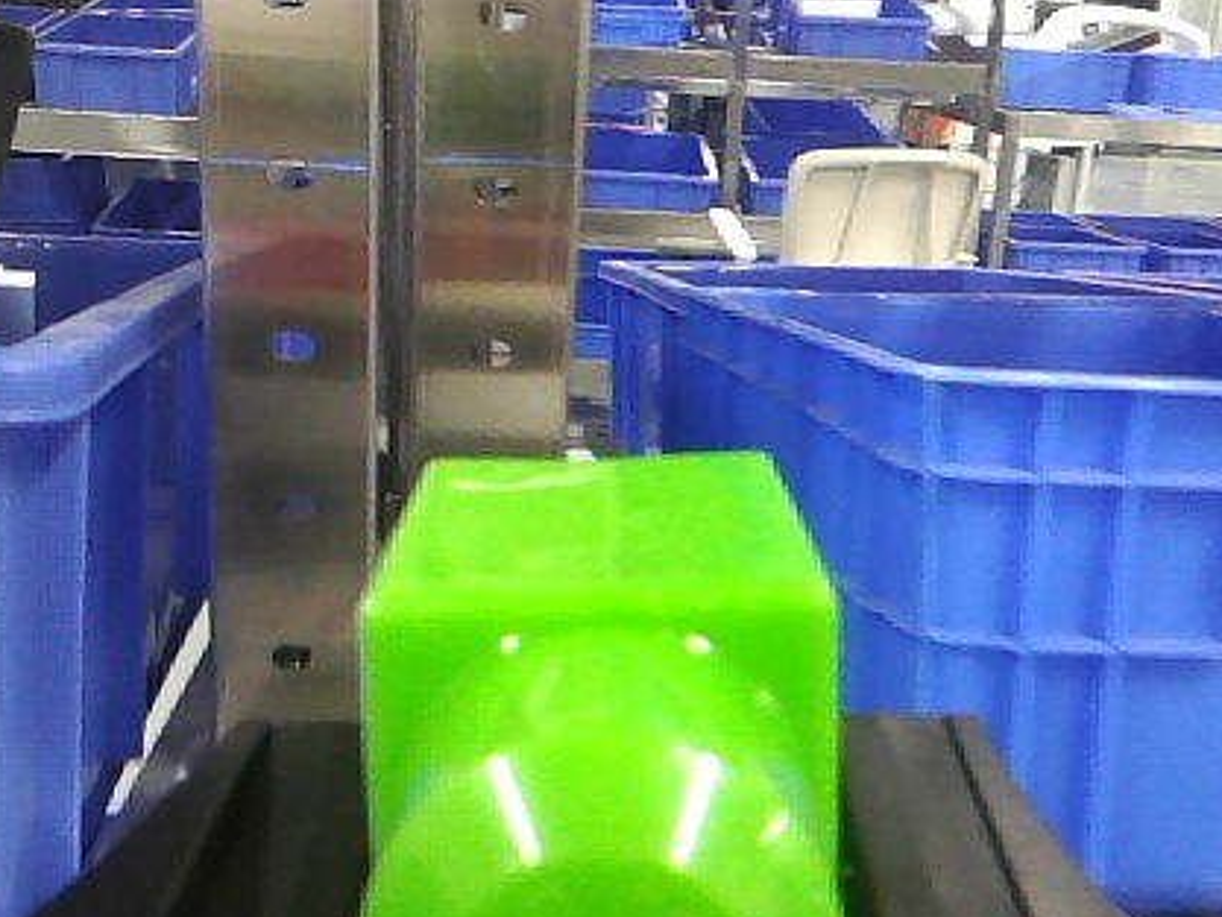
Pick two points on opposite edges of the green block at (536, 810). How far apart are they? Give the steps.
Actual size: about 2.9 cm
Edge pixels: (367, 810), (839, 810)
Apparent size = 839 - 367 = 472 px
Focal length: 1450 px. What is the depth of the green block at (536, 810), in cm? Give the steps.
Depth = focal length * actual size / apparent size = 1450 * 2.9 / 472 = 8.9 cm
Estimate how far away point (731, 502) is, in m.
0.107
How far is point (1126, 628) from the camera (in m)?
0.423
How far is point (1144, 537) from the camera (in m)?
0.417
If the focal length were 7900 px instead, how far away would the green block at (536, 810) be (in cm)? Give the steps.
Depth = focal length * actual size / apparent size = 7900 * 2.9 / 472 = 48.5 cm
